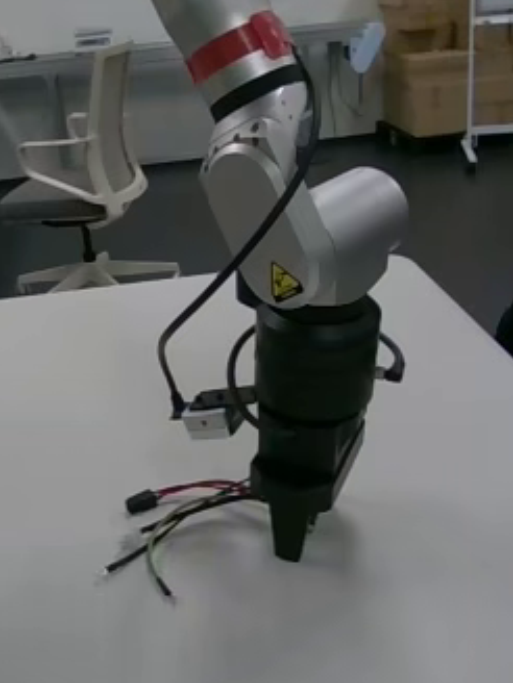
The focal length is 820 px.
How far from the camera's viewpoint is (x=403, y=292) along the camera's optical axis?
1132 mm

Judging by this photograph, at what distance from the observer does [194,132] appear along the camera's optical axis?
4.865 m

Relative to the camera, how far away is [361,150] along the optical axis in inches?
196.24

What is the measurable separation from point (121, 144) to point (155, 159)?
83.64 inches

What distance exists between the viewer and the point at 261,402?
0.600 meters

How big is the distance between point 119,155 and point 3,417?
2.054 metres

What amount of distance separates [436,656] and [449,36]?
469.4 cm

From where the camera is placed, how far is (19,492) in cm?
74.7

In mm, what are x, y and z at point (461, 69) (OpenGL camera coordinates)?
(1129, 1504, -4581)

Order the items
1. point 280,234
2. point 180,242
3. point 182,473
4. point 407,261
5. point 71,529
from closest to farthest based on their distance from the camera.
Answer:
point 280,234 → point 71,529 → point 182,473 → point 407,261 → point 180,242

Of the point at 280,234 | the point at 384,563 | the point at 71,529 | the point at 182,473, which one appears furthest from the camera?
the point at 182,473

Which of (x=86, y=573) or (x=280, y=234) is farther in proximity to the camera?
(x=86, y=573)

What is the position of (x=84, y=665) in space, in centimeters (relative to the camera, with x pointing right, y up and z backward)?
(-11.7, -22.1, -55.3)

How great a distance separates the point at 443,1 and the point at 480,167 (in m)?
0.962

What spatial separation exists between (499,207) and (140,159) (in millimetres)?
2114

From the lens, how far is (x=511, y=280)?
3.170m

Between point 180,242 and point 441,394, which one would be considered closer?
point 441,394

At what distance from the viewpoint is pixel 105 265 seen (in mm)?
3161

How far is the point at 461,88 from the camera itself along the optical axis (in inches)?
182.07

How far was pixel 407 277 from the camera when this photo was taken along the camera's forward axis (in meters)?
1.183

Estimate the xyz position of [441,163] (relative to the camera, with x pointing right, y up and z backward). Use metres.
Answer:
(1.048, 1.020, -4.751)

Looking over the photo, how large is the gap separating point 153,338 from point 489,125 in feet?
13.532

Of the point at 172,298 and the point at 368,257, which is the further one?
the point at 172,298
